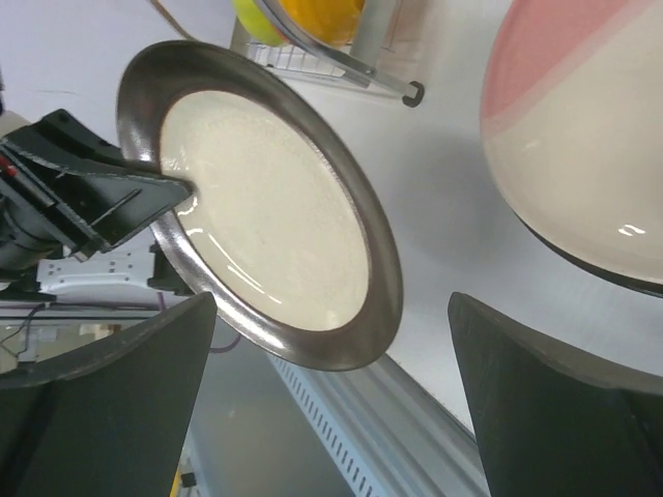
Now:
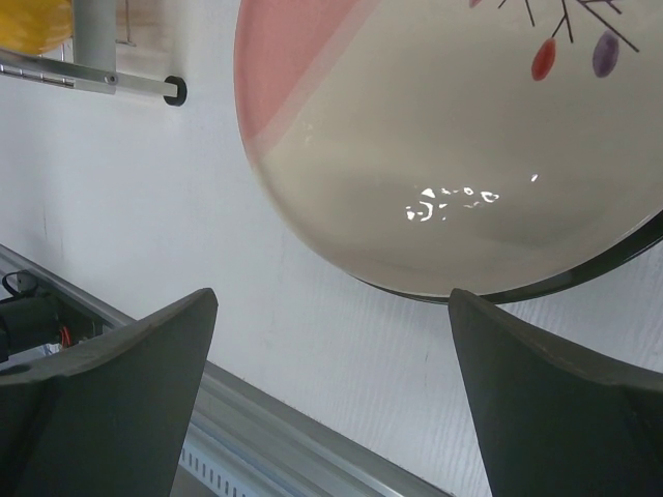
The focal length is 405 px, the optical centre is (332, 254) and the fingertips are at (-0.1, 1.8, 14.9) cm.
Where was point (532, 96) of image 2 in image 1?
out of view
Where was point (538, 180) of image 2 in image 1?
out of view
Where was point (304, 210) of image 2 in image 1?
[526, 187]
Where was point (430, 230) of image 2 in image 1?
out of view
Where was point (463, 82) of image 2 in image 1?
out of view
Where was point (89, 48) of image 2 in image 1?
[362, 47]
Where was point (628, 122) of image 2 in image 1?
out of view
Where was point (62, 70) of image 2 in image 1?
[340, 59]
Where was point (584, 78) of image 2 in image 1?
out of view
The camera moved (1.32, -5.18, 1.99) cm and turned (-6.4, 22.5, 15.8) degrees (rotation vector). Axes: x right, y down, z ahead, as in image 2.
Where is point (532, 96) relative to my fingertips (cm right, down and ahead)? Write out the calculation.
Match in image 1: out of view, so can't triangulate
Depth by eye ≈ 15.4 cm
Right of the camera = (x - centre x) × depth / focal length = (532 - 332) × 15.4 / 405 = 7.6 cm
Down from the camera = (y - centre y) × depth / focal length = (96 - 254) × 15.4 / 405 = -6.0 cm
From the fingertips = (right, down, depth) - fingertips = (7.6, -6.0, 15.4) - (-0.1, 1.8, 14.9) = (7.7, -7.8, 0.5) cm
Between the fingers? no
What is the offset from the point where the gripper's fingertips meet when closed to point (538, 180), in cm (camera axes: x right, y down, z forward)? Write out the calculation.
Match in image 1: out of view, so can't triangulate
Depth by eye ≈ 15.6 cm
Right of the camera = (x - centre x) × depth / focal length = (538 - 332) × 15.6 / 405 = 7.9 cm
Down from the camera = (y - centre y) × depth / focal length = (180 - 254) × 15.6 / 405 = -2.9 cm
From the fingertips = (right, down, depth) - fingertips = (7.9, -2.9, 15.6) - (-0.1, 1.8, 14.9) = (8.0, -4.7, 0.7) cm
Between the fingers? no
